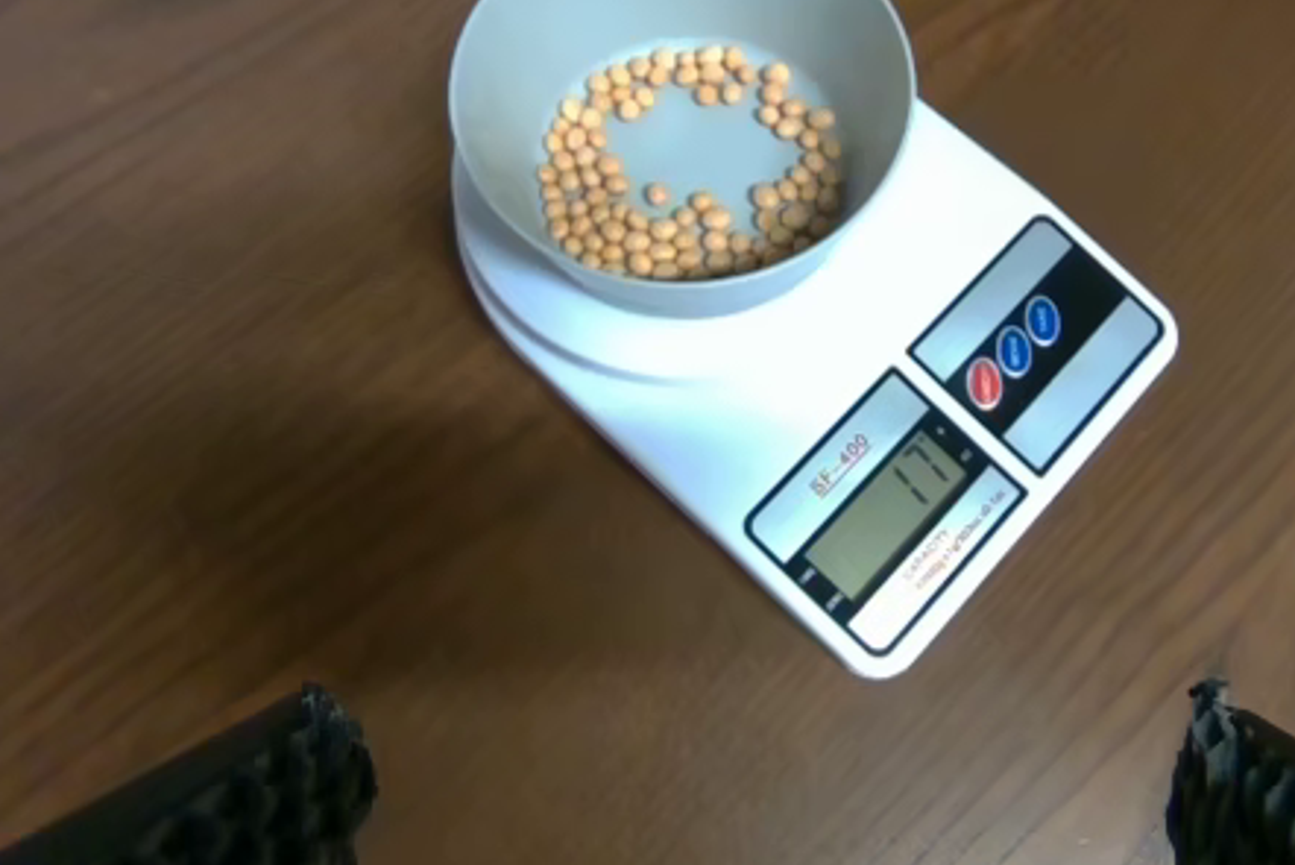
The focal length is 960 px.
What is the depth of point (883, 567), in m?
0.273
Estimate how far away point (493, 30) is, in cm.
25.2
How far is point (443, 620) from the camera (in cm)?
28.1
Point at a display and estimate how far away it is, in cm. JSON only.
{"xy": [903, 494], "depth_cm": 27.9}
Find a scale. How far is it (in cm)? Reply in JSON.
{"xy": [865, 420], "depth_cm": 28.3}
